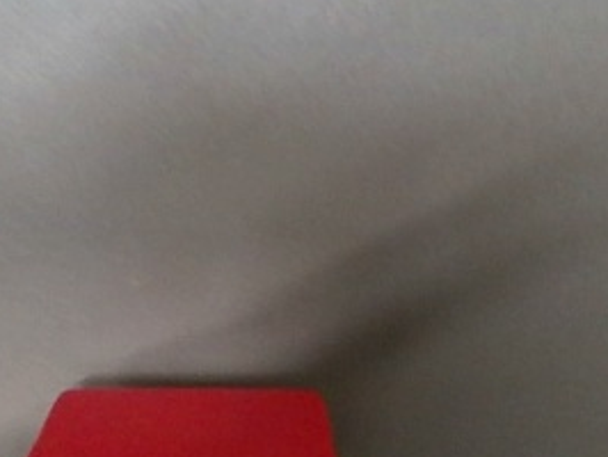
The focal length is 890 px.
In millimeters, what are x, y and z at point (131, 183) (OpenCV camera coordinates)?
(-32, -8, 161)

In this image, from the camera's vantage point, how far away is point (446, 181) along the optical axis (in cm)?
16.3

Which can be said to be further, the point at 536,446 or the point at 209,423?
the point at 536,446

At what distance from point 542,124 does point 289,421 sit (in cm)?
6.9

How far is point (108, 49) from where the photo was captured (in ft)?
0.511

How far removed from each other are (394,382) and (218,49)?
7.1 centimetres

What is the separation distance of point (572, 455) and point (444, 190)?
59 mm

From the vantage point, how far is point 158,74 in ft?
0.515

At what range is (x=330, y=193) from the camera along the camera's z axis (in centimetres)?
16.3

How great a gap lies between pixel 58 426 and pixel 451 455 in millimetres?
77

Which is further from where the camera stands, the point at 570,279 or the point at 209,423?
the point at 570,279

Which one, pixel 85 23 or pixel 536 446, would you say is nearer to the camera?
pixel 85 23

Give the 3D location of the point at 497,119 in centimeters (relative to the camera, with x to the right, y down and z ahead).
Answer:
(3.4, -2.0, 16.1)

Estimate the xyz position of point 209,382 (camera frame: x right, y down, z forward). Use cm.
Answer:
(-1.8, 3.0, 17.0)

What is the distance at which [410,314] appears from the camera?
0.169m

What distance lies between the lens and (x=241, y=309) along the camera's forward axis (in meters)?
0.167

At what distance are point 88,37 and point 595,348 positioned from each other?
110 mm

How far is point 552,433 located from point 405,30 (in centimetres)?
8.2

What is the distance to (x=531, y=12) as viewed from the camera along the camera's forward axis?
6.20 inches

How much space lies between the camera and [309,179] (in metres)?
0.162

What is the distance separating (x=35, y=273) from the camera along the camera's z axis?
0.164 meters
